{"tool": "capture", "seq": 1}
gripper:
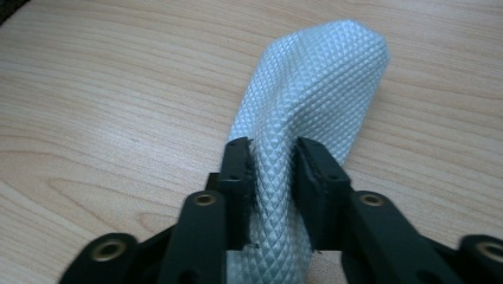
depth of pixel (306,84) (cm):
9.5
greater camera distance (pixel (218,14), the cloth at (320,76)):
pixel (218,14)
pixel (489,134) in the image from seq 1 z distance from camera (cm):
13.9
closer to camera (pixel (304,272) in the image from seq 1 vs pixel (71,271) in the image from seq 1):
pixel (71,271) in the image from seq 1
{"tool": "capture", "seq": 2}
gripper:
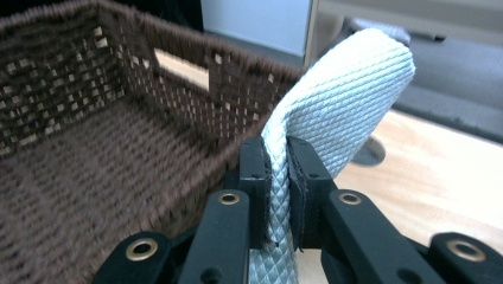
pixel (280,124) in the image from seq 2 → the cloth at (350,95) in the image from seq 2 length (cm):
3.5
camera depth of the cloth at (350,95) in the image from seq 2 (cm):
11.0
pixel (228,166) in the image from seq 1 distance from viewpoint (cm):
8.0
